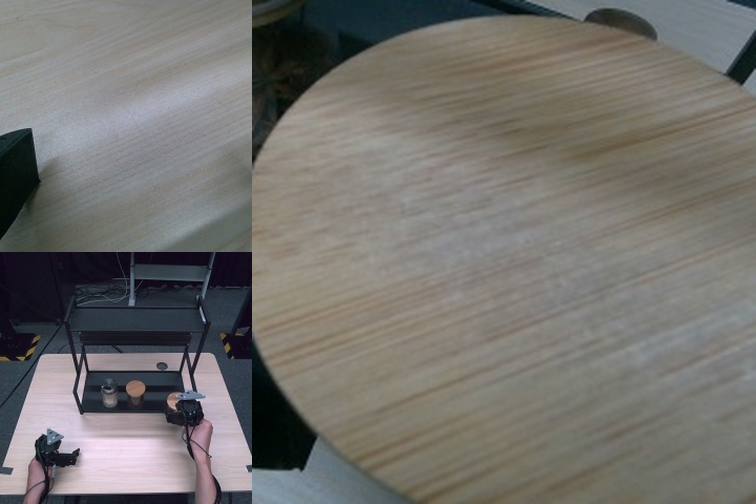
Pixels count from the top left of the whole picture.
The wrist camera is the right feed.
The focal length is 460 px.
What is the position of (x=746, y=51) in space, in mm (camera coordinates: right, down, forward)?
(123, -103, 246)

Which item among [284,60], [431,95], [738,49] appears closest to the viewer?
[431,95]

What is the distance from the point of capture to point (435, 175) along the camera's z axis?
0.07m

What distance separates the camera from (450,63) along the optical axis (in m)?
0.08

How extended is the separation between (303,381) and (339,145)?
35 mm

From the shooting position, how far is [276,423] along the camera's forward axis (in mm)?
77

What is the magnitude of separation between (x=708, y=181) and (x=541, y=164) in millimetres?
25

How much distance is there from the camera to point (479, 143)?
7.0 centimetres

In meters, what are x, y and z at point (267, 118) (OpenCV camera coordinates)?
(-0.091, -0.052, 0.167)

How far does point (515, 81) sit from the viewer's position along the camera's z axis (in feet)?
0.25

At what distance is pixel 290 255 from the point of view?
0.06 meters

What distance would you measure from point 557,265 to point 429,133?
0.03 meters

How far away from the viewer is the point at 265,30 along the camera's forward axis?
0.14 meters

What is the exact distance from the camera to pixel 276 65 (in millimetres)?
152

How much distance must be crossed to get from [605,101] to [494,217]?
0.03 metres

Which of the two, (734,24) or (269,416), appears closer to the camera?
(269,416)

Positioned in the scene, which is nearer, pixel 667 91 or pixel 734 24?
pixel 667 91
